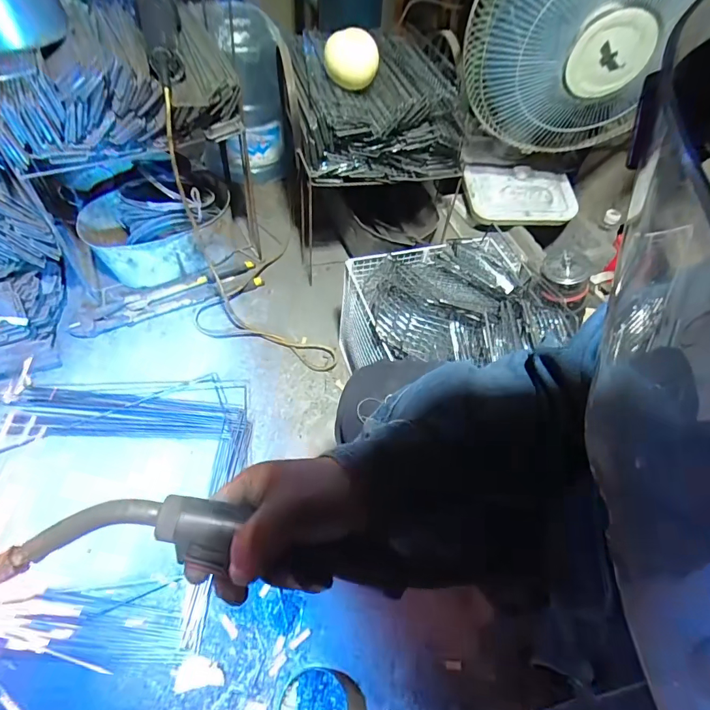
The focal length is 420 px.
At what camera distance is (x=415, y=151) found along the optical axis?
834mm

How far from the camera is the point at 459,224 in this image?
38.35 inches

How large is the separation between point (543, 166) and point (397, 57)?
0.456 metres

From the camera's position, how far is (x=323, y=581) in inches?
10.17

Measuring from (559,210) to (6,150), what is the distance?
1.035 m

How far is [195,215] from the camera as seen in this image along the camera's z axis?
0.856m

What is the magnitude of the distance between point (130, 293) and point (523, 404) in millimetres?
923

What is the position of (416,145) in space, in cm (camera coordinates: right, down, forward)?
(12.0, -41.2, 82.6)

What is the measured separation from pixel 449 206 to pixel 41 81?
0.804m

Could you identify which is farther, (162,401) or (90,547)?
(162,401)

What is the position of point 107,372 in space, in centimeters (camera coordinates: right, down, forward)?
(-52.1, 3.6, 88.1)

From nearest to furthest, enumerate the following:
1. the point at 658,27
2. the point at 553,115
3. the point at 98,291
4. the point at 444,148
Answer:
the point at 658,27, the point at 553,115, the point at 444,148, the point at 98,291

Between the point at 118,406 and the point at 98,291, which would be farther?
the point at 98,291

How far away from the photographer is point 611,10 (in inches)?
23.55

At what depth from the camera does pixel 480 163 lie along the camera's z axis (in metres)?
0.971

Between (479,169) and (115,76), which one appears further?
(479,169)

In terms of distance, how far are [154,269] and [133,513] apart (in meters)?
0.804

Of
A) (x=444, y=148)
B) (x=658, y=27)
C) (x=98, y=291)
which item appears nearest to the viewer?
(x=658, y=27)

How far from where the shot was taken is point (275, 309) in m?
1.003

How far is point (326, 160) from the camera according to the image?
78.6 centimetres

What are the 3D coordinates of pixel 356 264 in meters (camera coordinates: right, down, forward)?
(0.003, -0.167, 0.776)

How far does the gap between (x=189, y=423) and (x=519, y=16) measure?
0.883 metres

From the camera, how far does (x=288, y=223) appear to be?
1.194m
